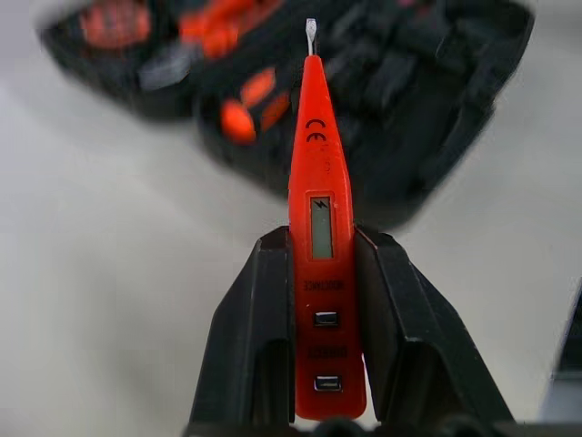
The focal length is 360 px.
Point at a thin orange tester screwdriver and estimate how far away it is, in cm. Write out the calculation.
Location: (330, 382)
Opposite edges: (290, 220), (352, 218)
Span in the image = √((352 - 290)² + (220 - 218)²) = 62 px
Real span ≈ 1.5 cm
Distance from the camera = focal length · real span / span in the image = 360 · 1.5 / 62 = 8.7 cm
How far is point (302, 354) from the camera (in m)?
0.080
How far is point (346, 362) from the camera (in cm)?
8.0
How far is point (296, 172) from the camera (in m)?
0.092
